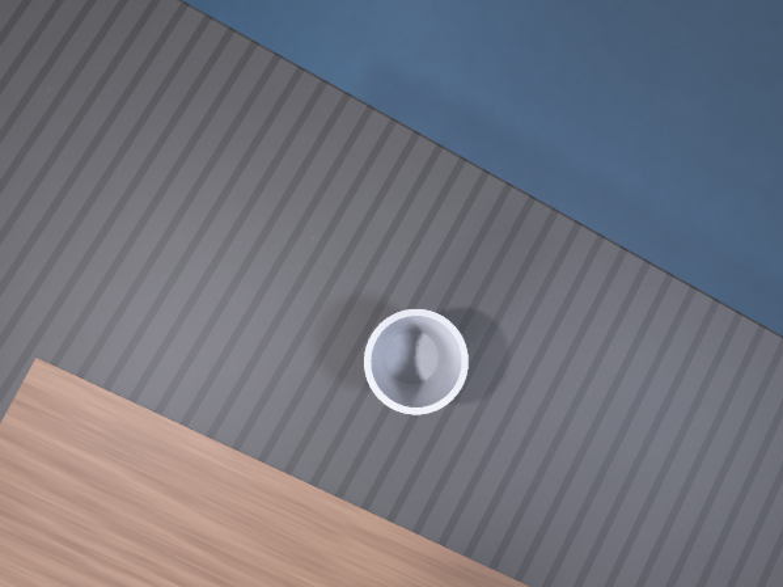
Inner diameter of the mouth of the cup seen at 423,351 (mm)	42
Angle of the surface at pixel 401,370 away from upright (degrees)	89
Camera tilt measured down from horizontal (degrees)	86
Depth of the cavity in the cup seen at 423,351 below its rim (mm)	43
